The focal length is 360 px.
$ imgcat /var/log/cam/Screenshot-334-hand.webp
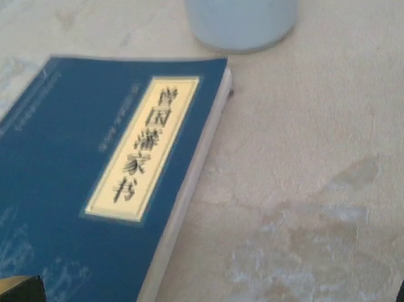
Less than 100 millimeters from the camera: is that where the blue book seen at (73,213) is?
No.
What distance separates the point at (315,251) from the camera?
150 millimeters.
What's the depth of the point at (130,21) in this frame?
285 millimeters.
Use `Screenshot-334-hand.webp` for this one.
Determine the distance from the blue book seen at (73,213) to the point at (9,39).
198 millimeters.
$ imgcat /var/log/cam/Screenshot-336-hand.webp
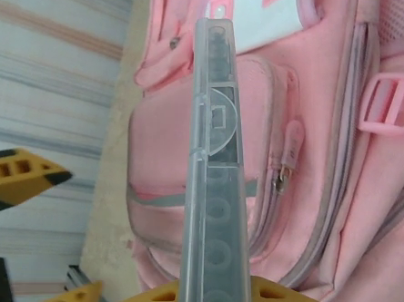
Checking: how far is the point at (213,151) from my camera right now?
76 millimeters.
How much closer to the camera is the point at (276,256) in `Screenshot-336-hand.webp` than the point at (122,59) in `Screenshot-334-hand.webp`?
44 millimeters.
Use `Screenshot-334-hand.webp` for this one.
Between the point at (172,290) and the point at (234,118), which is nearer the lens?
The point at (172,290).
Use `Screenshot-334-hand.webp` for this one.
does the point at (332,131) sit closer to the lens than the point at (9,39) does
Yes.
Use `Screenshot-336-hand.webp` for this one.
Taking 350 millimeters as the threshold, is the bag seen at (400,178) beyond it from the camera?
No.
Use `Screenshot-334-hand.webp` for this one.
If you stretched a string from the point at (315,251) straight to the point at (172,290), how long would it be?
63 millimeters.
